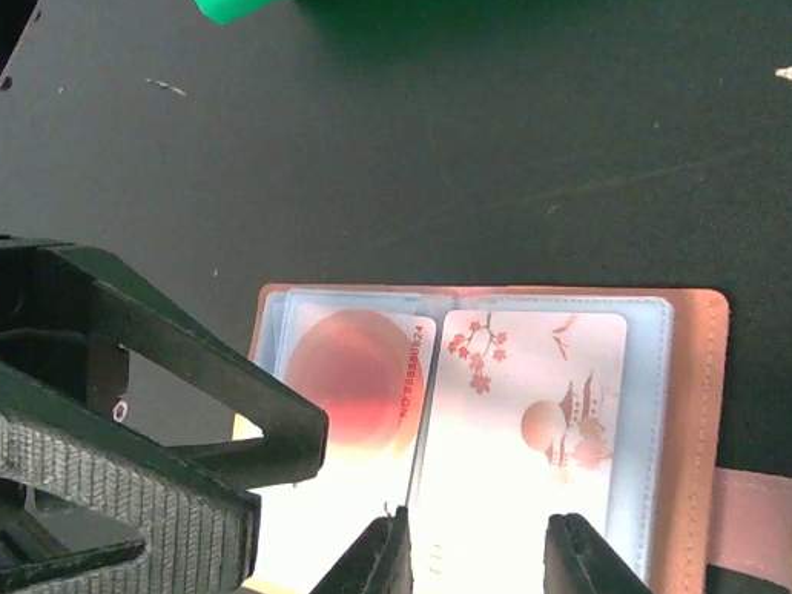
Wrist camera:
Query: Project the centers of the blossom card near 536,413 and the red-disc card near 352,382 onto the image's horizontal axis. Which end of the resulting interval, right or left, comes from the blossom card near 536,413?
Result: Right.
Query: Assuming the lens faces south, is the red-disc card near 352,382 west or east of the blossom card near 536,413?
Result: East.
